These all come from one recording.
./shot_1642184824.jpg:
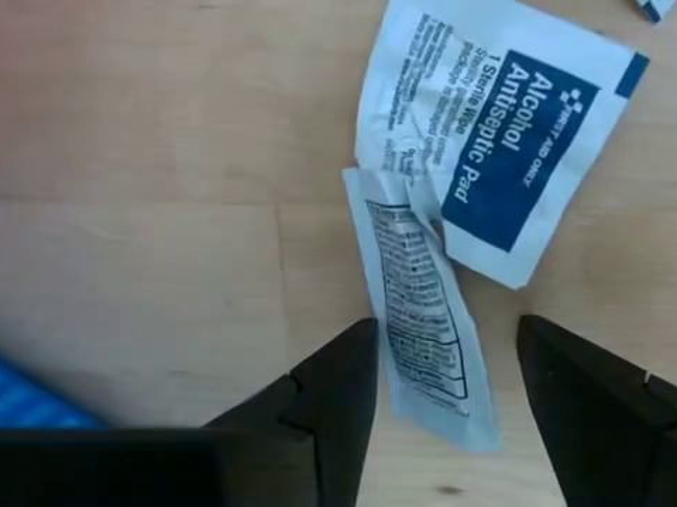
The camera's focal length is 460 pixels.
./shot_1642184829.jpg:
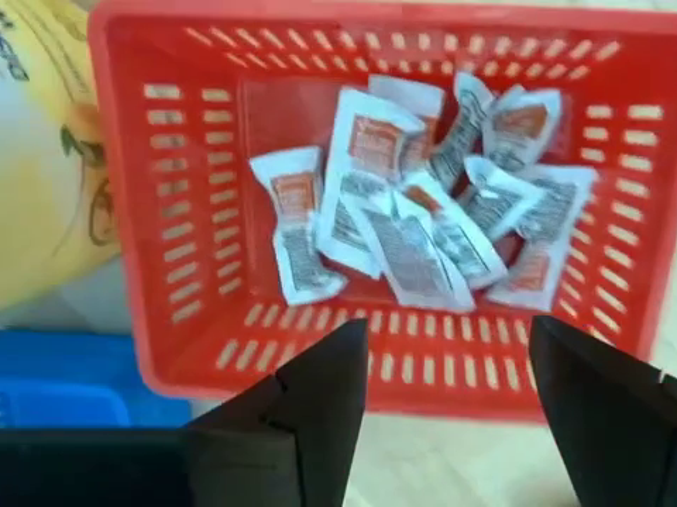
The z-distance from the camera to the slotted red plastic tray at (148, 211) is 13 cm.
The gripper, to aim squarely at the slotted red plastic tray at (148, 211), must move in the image up.
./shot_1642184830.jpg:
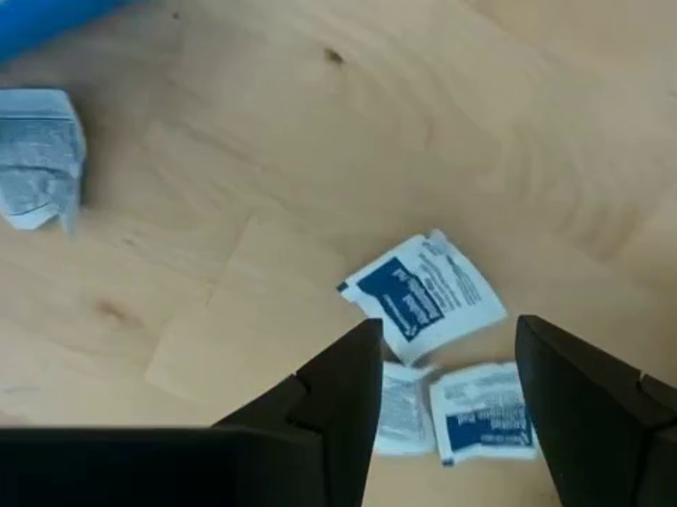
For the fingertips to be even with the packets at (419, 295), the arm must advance 6 cm.
